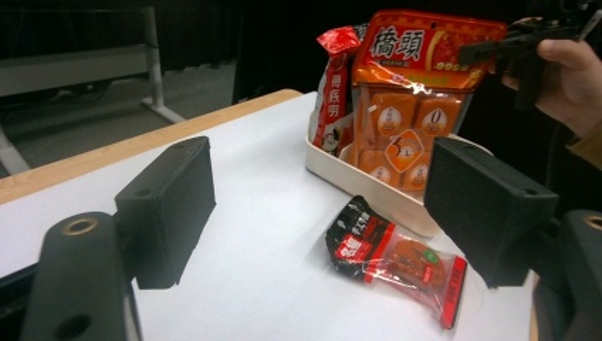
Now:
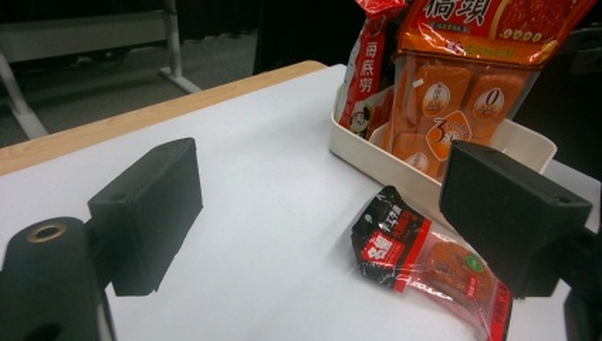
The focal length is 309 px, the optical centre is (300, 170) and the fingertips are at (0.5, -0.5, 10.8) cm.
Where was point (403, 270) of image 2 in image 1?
[371, 264]
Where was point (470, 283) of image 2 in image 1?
[426, 271]
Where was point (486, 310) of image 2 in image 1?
[440, 293]
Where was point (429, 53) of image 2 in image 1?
[379, 84]
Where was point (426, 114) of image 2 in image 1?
[382, 133]
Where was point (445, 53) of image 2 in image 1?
[391, 83]
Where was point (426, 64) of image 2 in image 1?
[378, 93]
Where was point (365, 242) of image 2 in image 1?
[338, 243]
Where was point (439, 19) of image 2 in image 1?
[383, 57]
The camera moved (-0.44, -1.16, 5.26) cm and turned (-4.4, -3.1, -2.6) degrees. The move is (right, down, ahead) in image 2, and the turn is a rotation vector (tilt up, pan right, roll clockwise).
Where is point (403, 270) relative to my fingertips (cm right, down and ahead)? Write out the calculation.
Same point in image 1: (371, 264)
Lens distortion: small
With the camera's turn undone = (371, 264) rotated by (4.4, 3.1, 2.6) degrees = (383, 243)
Parallax in y = 243 - 270 = -27 px
Pixels from centre = 243 - 170 = 73 px
Depth = (focal length × move down - pixels from centre × move ahead) / parallax = (309 × (-1.16) - 73 × 5.26) / (-27) = (-358.44 - 383.98) / (-27) = -742.42 / (-27) = 27.5 cm
Right of the camera = (x - centre x) × depth / focal length = (403 - 300) × 27.5 / 309 = 9.2 cm
Down from the camera = (y - centre y) × depth / focal length = (270 - 170) × 27.5 / 309 = 8.9 cm
Offset = (right, down, depth) - fingertips = (9.2, 8.9, 27.5) - (0.5, -0.5, 10.8) = (8.7, 9.4, 16.7) cm
Is that point where the fingertips would close? no
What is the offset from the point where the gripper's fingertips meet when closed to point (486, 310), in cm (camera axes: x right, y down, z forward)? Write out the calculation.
Same point in image 1: (440, 293)
Lens distortion: small
With the camera's turn undone = (440, 293) rotated by (4.4, 3.1, 2.6) degrees = (451, 276)
Parallax in x = 451 - 486 = -35 px
Pixels from centre = 451 - 300 = 151 px
Depth = (focal length × move right - pixels from centre × move ahead) / parallax = (309 × (-0.44) - 151 × 5.26) / (-35) = (-135.96 - 794.26) / (-35) = -930.22 / (-35) = 26.6 cm
Right of the camera = (x - centre x) × depth / focal length = (486 - 300) × 26.6 / 309 = 16.0 cm
Down from the camera = (y - centre y) × depth / focal length = (310 - 170) × 26.6 / 309 = 12.1 cm
Offset = (right, down, depth) - fingertips = (16.0, 12.1, 26.6) - (0.5, -0.5, 10.8) = (15.5, 12.6, 15.8) cm
Is that point where the fingertips would close? no
